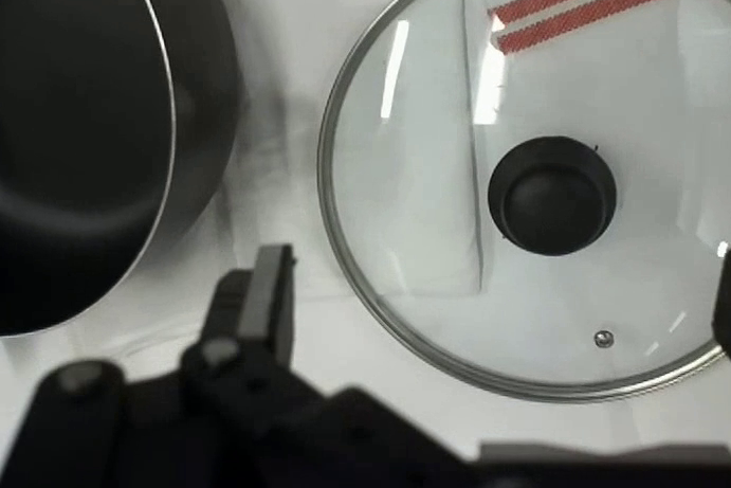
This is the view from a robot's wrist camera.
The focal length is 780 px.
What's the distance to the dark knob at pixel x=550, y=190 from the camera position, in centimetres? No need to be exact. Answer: Looks like 36cm.
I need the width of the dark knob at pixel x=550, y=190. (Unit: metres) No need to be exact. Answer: I'd say 0.06m.
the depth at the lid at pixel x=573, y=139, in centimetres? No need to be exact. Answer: 38cm from the camera.
